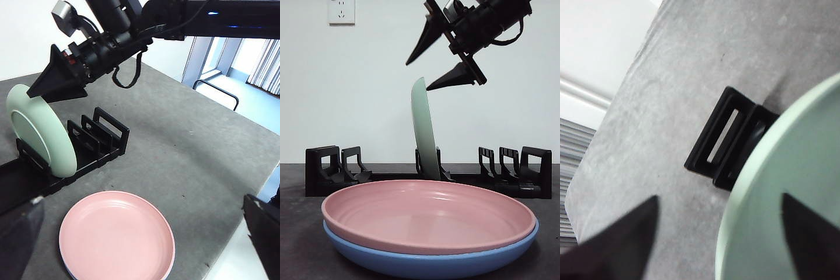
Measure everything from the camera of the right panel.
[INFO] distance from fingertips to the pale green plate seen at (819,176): 8 cm
